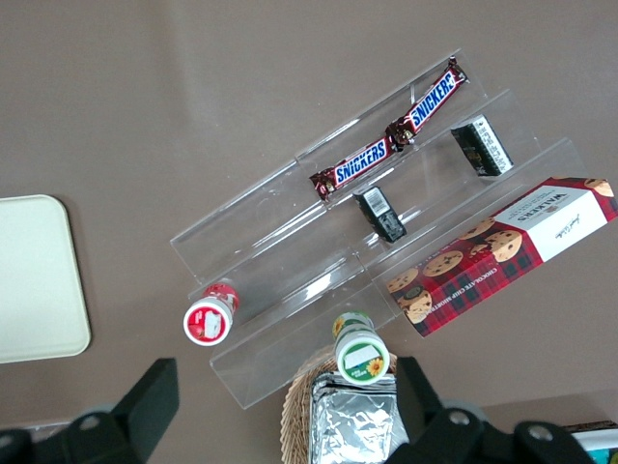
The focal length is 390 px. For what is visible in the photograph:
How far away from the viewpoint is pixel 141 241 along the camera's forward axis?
57.7 centimetres

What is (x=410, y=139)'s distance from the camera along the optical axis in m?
0.50

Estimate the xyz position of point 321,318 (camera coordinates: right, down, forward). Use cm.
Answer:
(0.8, 11.7, 50.0)

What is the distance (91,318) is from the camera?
59.1cm

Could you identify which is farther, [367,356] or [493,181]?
[493,181]

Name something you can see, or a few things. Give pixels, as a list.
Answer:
- tray [40,279]

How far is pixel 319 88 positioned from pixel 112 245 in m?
0.39

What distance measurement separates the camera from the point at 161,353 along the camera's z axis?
617 millimetres

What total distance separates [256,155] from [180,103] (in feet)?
0.43

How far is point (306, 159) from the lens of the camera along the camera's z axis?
1.842ft

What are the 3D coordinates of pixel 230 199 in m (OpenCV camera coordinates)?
(-0.125, -0.044, 0.567)

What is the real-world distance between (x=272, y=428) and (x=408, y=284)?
357 millimetres

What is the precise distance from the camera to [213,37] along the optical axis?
544mm

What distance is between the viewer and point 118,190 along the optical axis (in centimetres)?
56.7

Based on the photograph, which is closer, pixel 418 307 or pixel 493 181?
pixel 418 307

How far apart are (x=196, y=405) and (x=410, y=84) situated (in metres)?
0.59

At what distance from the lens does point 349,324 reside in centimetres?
41.1

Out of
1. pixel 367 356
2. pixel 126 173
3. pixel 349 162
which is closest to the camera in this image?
pixel 367 356
